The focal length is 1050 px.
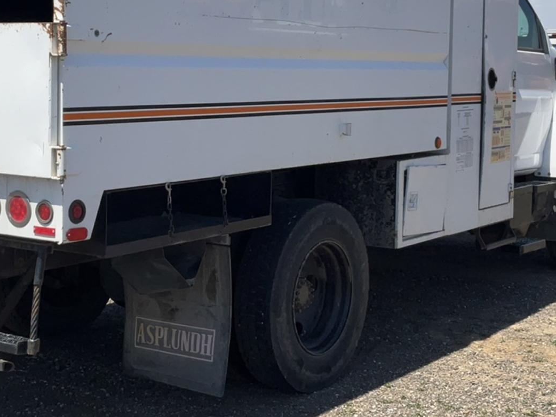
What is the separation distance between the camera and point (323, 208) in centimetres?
575

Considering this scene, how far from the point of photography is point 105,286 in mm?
5688

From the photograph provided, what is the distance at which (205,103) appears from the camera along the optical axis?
15.7 feet

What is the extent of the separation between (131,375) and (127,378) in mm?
413

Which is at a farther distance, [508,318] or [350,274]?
[508,318]

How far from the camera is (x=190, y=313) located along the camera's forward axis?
5303 mm

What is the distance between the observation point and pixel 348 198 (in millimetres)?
6445

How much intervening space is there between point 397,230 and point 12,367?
8.80 ft

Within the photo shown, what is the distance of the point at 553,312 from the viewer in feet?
25.2

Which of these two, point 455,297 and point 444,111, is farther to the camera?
point 455,297

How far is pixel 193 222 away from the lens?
5001 millimetres

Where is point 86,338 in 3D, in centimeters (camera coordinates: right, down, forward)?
(-122, 83, 668)

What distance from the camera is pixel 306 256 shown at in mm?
5620

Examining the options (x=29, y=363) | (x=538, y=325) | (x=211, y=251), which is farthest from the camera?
(x=538, y=325)

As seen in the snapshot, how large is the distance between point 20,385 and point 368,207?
2.28m

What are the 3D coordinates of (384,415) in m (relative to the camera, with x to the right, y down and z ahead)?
(0.54, 1.06, 5.43)

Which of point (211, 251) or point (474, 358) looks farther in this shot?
point (474, 358)

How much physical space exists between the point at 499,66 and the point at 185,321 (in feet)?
10.8

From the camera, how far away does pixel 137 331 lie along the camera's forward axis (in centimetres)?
547

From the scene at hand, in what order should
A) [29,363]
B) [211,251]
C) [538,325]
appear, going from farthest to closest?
[538,325], [29,363], [211,251]

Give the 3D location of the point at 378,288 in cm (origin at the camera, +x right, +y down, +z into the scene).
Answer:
(78, 62, 822)

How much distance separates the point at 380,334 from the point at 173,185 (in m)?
2.58

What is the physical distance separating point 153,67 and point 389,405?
7.46ft
